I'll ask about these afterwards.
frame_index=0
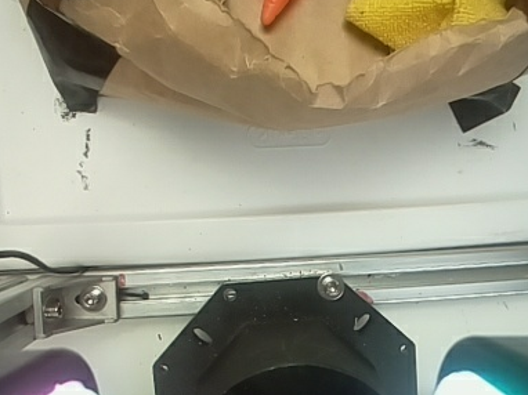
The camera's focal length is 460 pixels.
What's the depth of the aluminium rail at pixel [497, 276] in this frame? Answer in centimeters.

About 28.8 cm.

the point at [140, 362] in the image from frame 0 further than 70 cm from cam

No.

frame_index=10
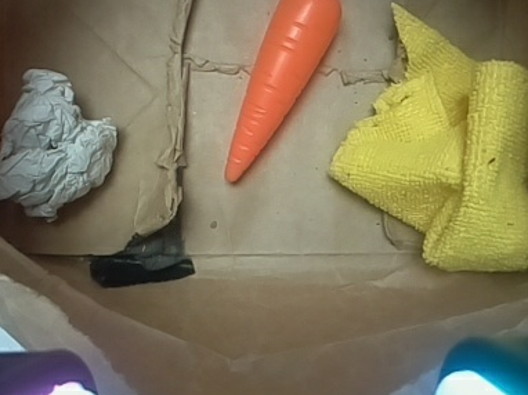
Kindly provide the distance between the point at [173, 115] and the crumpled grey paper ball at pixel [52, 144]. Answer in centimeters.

About 5.5 cm.

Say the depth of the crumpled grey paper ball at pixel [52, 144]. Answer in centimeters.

About 19.6 cm.

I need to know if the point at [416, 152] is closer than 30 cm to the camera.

Yes.

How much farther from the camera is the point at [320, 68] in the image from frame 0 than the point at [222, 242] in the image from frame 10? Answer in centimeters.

6.5 cm.

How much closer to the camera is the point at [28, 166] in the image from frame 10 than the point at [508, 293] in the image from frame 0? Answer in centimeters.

9.5 cm.

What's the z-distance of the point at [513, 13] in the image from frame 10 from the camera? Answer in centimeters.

About 20.6 cm.

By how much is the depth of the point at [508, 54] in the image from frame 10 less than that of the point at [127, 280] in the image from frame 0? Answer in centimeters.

7.7 cm.

